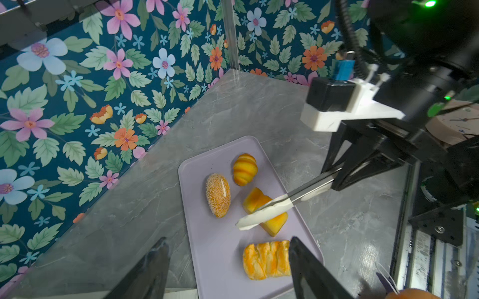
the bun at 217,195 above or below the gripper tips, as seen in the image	above
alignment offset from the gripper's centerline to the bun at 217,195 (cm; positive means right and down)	-2.6, 18.9
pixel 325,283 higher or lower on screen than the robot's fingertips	lower
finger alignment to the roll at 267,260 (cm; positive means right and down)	7.6, 23.7
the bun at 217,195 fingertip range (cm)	32.4
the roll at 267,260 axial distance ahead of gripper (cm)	14.0
